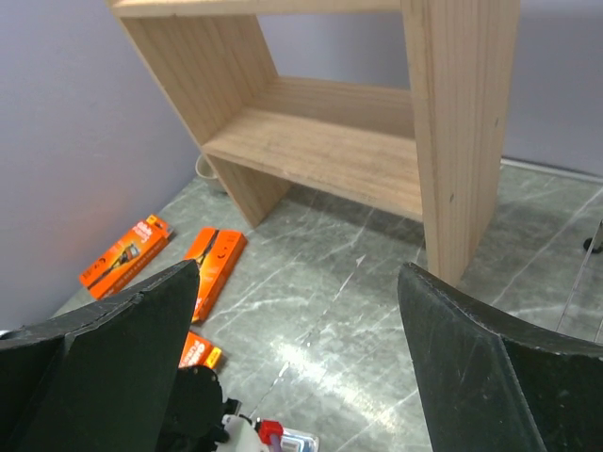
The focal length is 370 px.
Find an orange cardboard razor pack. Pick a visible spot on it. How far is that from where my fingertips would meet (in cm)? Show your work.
Where the fingertips would meet: at (295, 269), depth ≈ 14.9 cm
Orange cardboard razor pack: at (126, 258), depth ≈ 76.4 cm
Ahead = object depth - fingertip depth = 76.4 - 14.9 = 61.5 cm
Right of the fingertips ≈ -37.1 cm
Down from the fingertips ≈ 5.4 cm
Straight-line distance = sqrt(ahead^2 + right^2 + down^2) = sqrt(61.5^2 + (-37.1)^2 + 5.4^2) = 72.0 cm
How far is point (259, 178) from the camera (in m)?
0.705
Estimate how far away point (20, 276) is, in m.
0.710
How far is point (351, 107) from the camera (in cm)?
53.0
